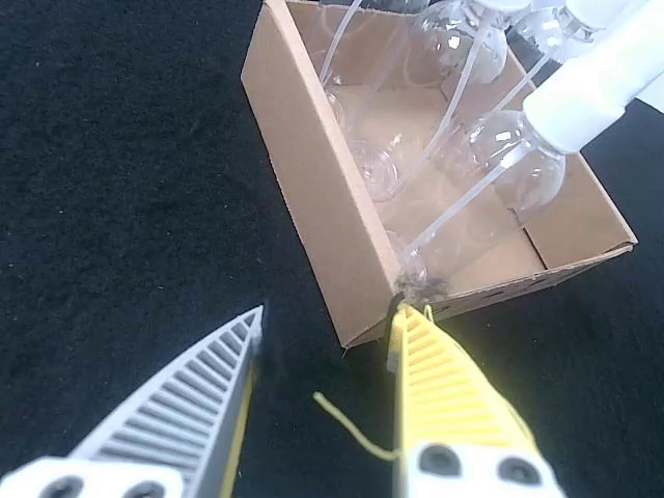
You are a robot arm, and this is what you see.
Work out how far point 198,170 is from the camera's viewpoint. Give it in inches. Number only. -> 9.0
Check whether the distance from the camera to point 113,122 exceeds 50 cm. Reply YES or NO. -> NO
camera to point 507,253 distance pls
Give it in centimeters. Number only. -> 27.7
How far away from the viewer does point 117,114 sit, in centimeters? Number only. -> 22.8
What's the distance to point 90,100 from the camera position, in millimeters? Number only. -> 227
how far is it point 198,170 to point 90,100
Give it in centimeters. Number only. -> 6.1
